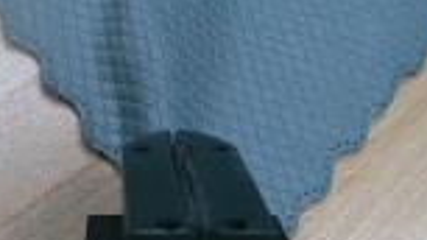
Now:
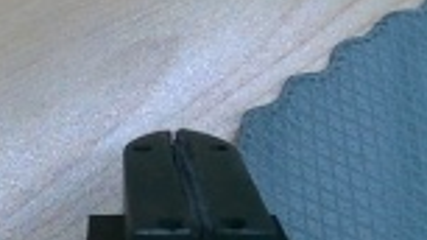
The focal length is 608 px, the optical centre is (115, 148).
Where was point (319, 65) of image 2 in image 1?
out of view
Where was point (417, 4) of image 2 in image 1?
out of view
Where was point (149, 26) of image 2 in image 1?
out of view
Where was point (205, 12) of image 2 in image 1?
out of view
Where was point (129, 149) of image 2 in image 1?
on the gripper
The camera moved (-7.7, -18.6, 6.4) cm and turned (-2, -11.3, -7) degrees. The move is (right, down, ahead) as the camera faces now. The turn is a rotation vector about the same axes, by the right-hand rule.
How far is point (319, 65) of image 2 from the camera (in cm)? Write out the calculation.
Match in image 1: out of view, so can't triangulate
Estimated depth: about 12.6 cm
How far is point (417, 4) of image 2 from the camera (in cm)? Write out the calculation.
Match in image 1: out of view, so can't triangulate
Estimated depth: about 13.3 cm
